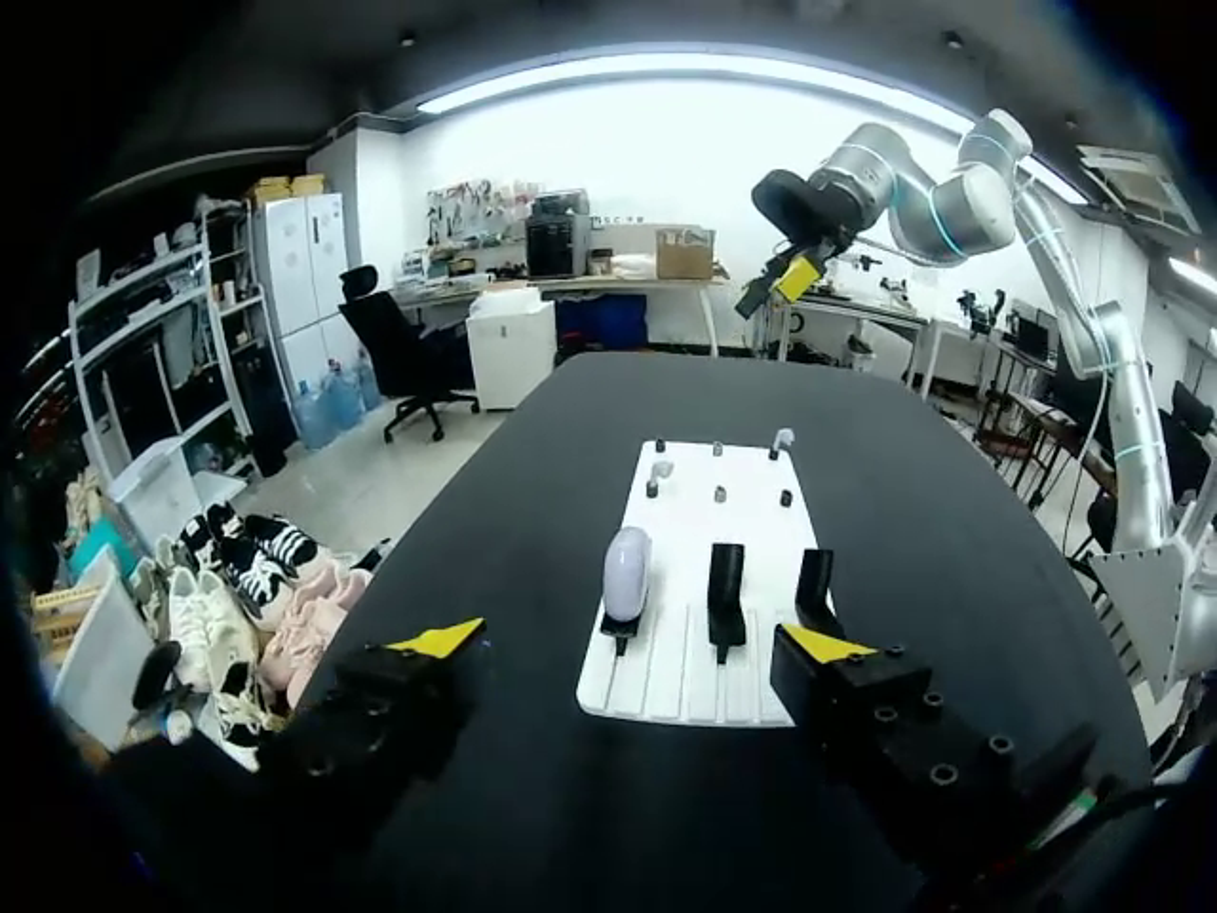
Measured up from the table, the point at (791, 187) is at 29.0 centimetres.
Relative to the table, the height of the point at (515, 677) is 0.0 centimetres.
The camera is 21.8 centimetres above the table.
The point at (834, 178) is 32.1 centimetres above the table.
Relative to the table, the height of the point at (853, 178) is 32.5 centimetres.
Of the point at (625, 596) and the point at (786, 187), the point at (786, 187) is higher.
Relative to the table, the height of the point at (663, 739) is 0.0 centimetres.
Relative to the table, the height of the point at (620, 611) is 4.1 centimetres.
